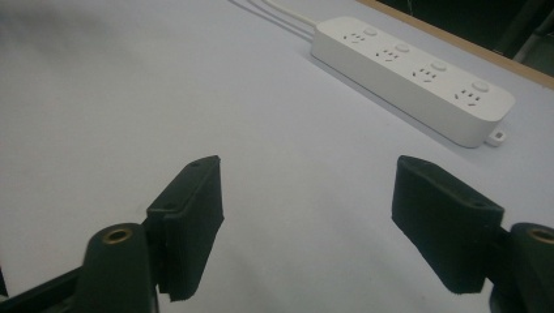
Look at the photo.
What is the length of the power strip @ (x=447, y=98) at its widest or tallest, whichever is longer in centimeters? Reply in plain English.
=> Estimated 18.9 cm.
How far apart are the round button @ (x=480, y=85) and the power strip @ (x=447, y=98) in real space, point to point in centimeters? Reply in plain English.
=> Approximately 4.6 cm.
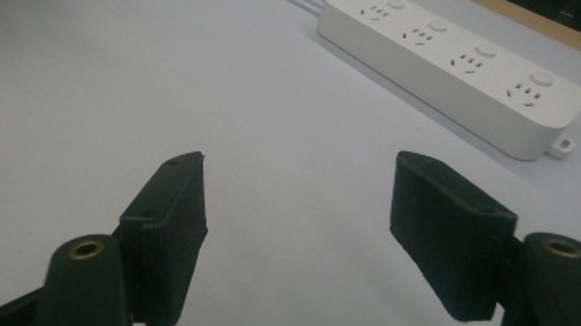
How far apart are the power strip @ (x=506, y=98) and the round button @ (x=540, y=77) in real space, point to point in centimeters? Reply in plain English.
=> Approximately 4.1 cm.
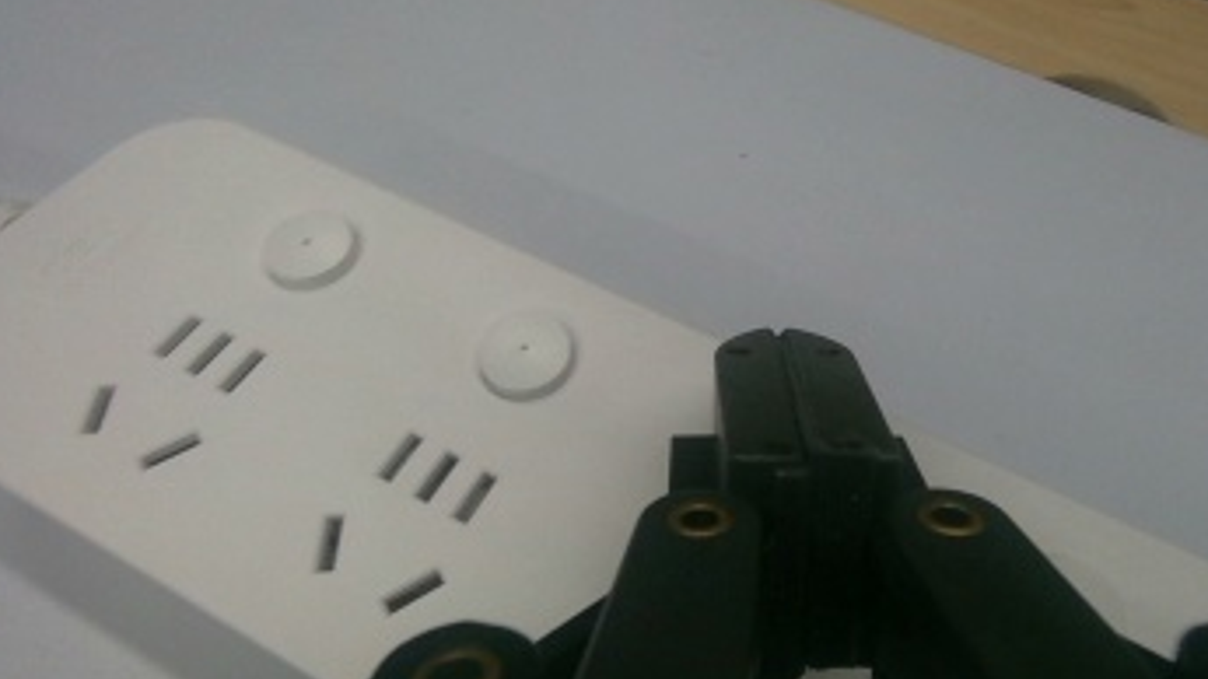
How far apart are the round button @ (x=313, y=246) and the white power strip @ (x=330, y=411) in real space, point to point in centimeters? Reply in plain English.
=> Approximately 3.0 cm.
